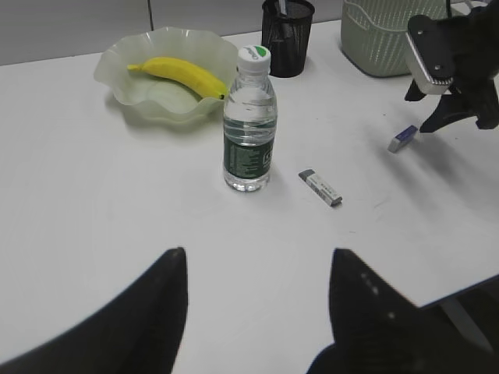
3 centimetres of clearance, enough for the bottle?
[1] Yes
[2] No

2

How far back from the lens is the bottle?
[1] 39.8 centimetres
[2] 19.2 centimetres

1

